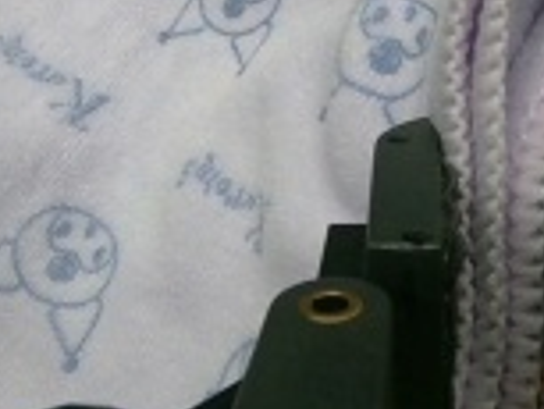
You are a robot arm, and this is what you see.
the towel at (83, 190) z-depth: 142mm
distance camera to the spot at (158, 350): 121mm
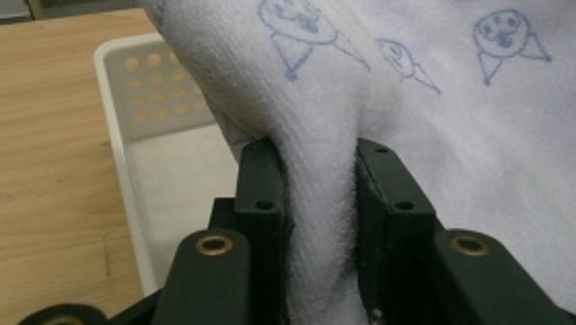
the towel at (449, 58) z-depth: 152mm
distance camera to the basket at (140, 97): 308mm
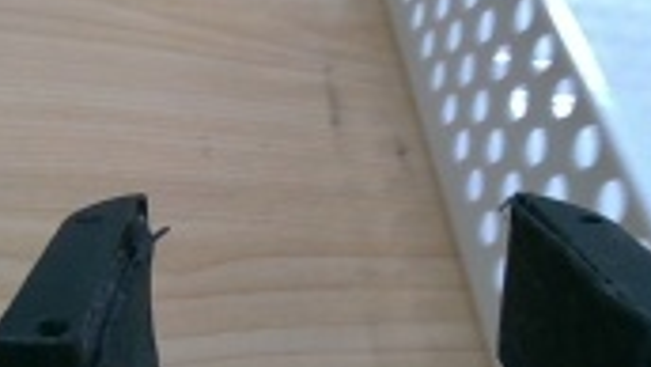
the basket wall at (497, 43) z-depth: 216mm
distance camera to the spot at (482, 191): 226mm
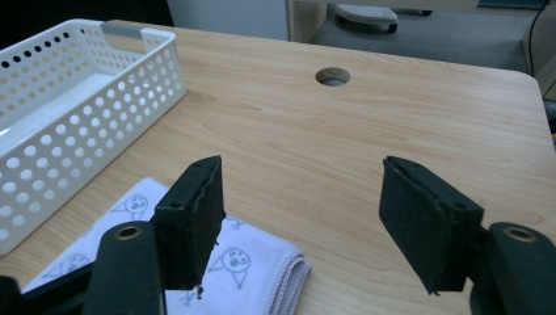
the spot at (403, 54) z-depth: 1511mm
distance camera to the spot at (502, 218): 237mm
